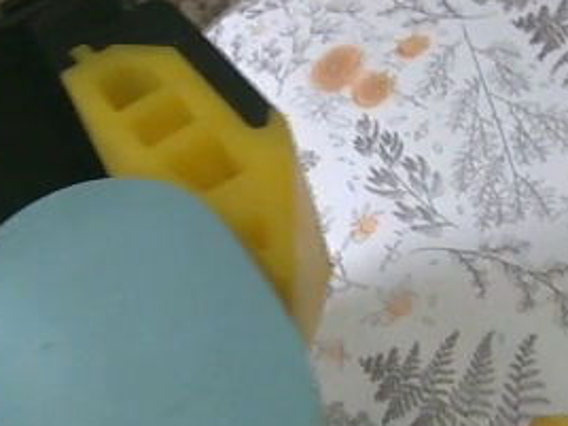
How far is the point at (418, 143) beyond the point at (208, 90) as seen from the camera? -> 384mm
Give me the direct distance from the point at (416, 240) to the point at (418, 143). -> 68mm
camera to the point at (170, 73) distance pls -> 141mm
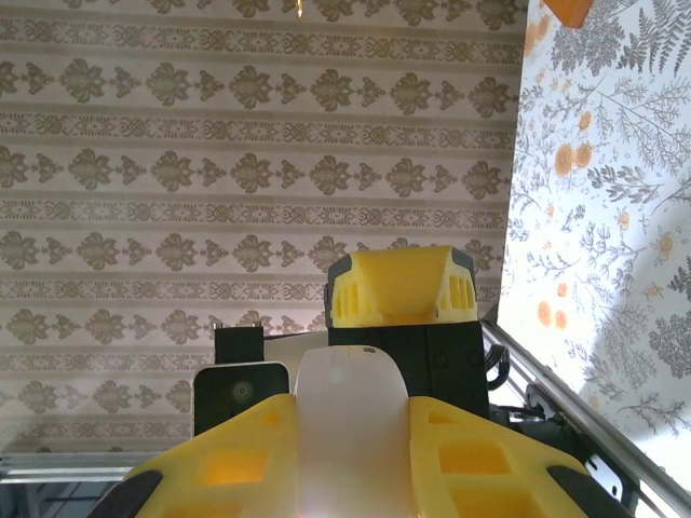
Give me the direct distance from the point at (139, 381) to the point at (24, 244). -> 320mm
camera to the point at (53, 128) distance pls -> 701mm
